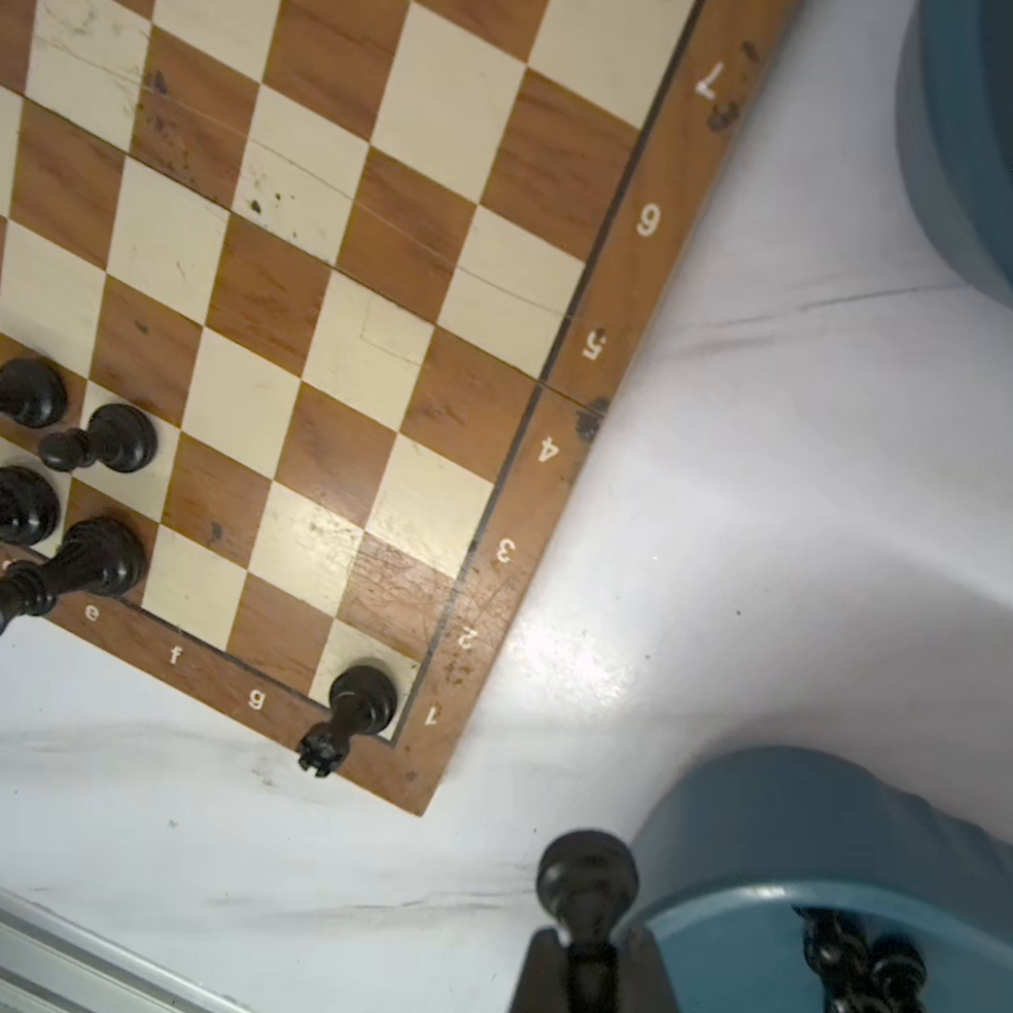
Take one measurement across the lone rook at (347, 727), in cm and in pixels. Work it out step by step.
Actual span ~ 3.0 cm
Edges: (320, 777), (380, 668)
Span in pixels = sqrt((380 - 320)**2 + (777 - 668)**2) = 124 px
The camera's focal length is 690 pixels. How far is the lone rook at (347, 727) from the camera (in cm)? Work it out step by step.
Depth = focal length * actual span / span in pixels = 690 * 3.0 / 124 = 16.7 cm
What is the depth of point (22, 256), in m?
0.163
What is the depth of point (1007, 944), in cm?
12.3
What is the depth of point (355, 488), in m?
0.169
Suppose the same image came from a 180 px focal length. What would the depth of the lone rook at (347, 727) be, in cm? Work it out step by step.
Depth = focal length * actual span / span in pixels = 180 * 3.0 / 124 = 4.4 cm
